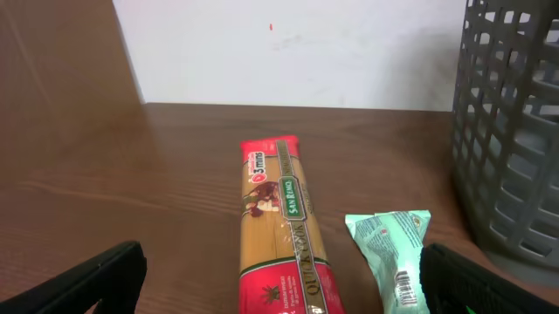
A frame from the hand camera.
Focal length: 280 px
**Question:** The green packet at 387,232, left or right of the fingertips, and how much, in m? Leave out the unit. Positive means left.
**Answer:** -0.10

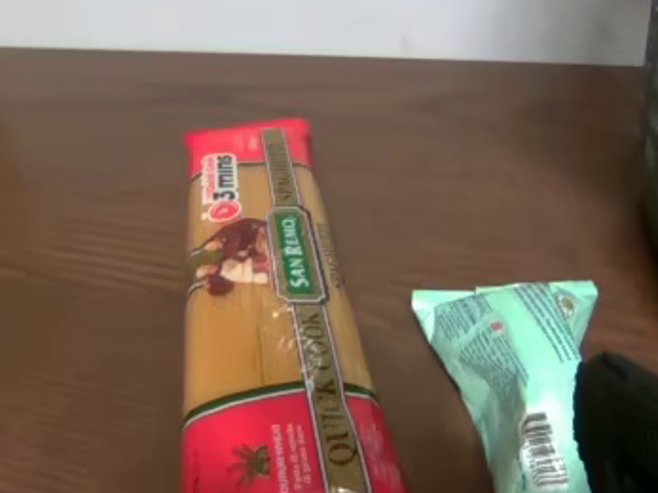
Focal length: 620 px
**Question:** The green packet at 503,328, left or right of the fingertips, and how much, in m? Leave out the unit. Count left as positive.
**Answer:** -0.10

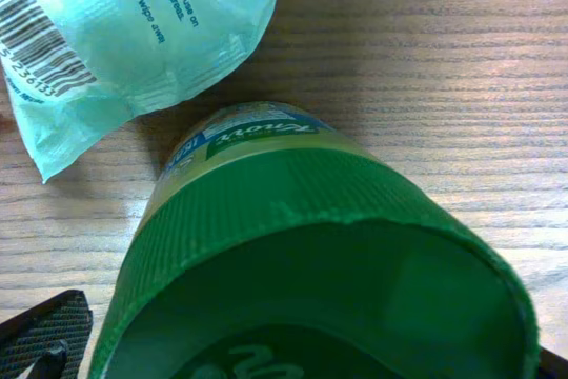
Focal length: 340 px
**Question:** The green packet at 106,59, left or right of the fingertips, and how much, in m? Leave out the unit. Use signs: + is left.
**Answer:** 0.03

